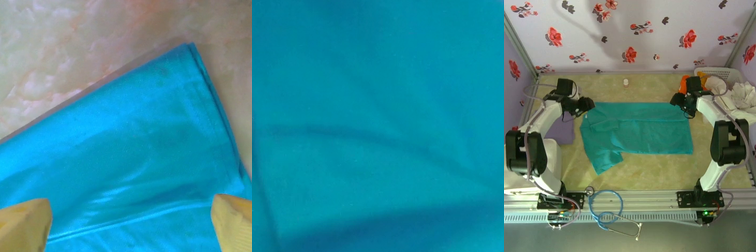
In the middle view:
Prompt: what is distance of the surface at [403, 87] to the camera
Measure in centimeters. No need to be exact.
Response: About 21 centimeters from the camera.

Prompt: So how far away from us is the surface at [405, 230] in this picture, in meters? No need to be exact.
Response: Looks like 0.21 meters.

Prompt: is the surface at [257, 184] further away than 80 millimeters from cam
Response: yes

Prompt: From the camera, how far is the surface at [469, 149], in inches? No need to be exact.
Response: Looks like 9 inches.

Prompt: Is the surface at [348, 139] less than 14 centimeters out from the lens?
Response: no

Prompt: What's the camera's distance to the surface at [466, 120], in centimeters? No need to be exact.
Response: The depth is 22 centimeters.

